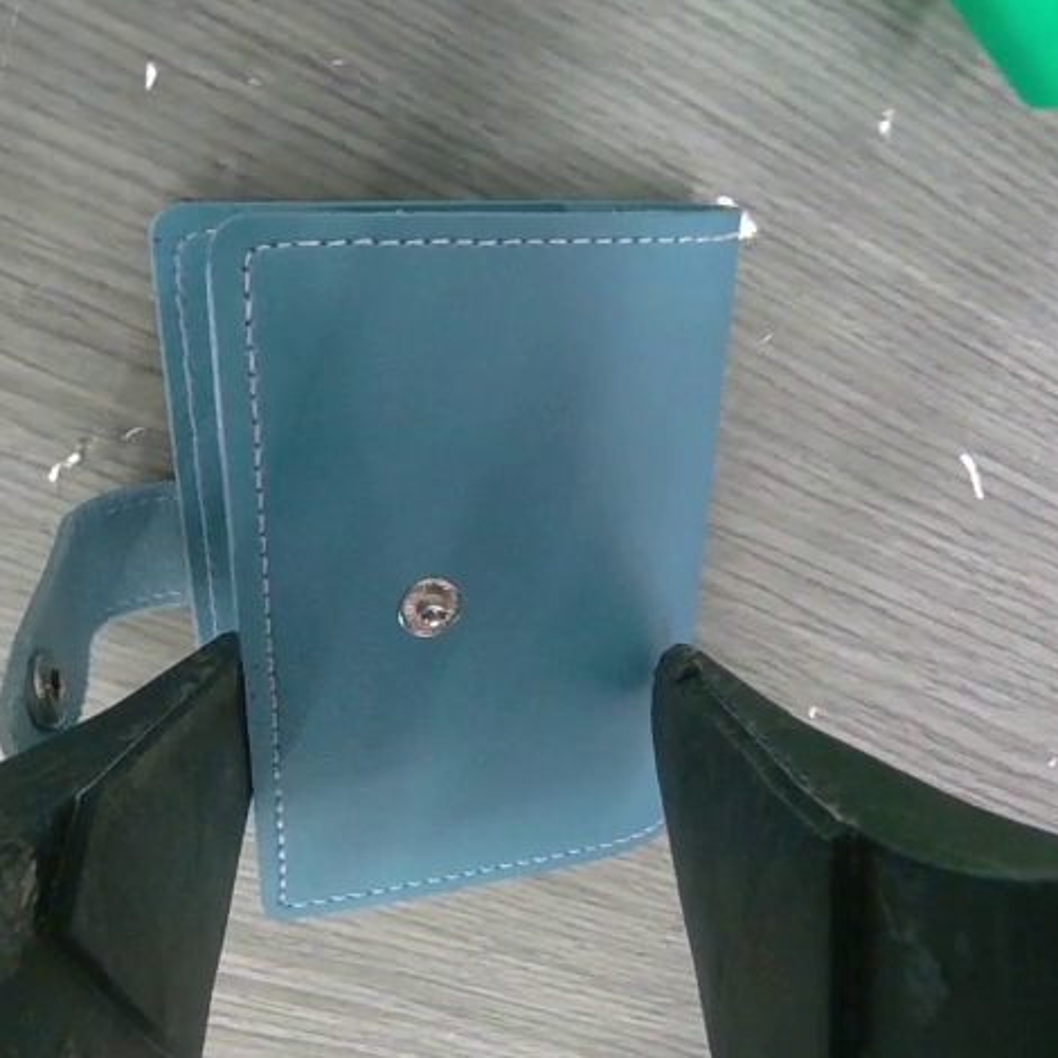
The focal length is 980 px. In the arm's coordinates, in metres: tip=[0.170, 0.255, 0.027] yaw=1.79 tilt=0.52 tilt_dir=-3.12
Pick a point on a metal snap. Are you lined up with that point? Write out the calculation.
Metal snap: at (428, 604)
Going straight down, the gripper lands at: (454, 666)
Gap right in the image ≈ -0.005 m
Gap up in the image ≈ 0.016 m
Image right, in the arm's axes = (cos(yaw), sin(yaw)) = (cos(1.79), sin(1.79)) = (-0.217, 0.976)
Image up, in the arm's axes = (-sin(yaw), cos(yaw)) = (-0.976, -0.217)
Move = gap right * image right + gap up * image up = -0.005 * (-0.217, 0.976) + 0.016 * (-0.976, -0.217) = (-0.015, -0.008) m
Goal = tip + move = (0.170, 0.255) + (-0.015, -0.008) = (0.155, 0.247) m
Distance to move = sqrt((-0.015)^2 + (-0.008)^2) = 0.017 m
Lined up (within 0.02 m)? 0.017 < 0.02, so yes
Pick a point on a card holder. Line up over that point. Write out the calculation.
Card holder: at (442, 365)
Going straight down, the gripper lands at: (454, 666)
Gap right in the image ≈ -0.002 m
Gap up in the image ≈ 0.049 m
Image right, in the arm's axes = (cos(yaw), sin(yaw)) = (cos(1.79), sin(1.79)) = (-0.217, 0.976)
Image up, in the arm's axes = (-sin(yaw), cos(yaw)) = (-0.976, -0.217)
Move = gap right * image right + gap up * image up = -0.002 * (-0.217, 0.976) + 0.049 * (-0.976, -0.217) = (-0.047, -0.013) m
Goal = tip + move = (0.170, 0.255) + (-0.047, -0.013) = (0.123, 0.242) m
Distance to move = sqrt((-0.047)^2 + (-0.013)^2) = 0.049 m
Lined up before the move (within 0.02 m)? 0.049 >= 0.02, so no
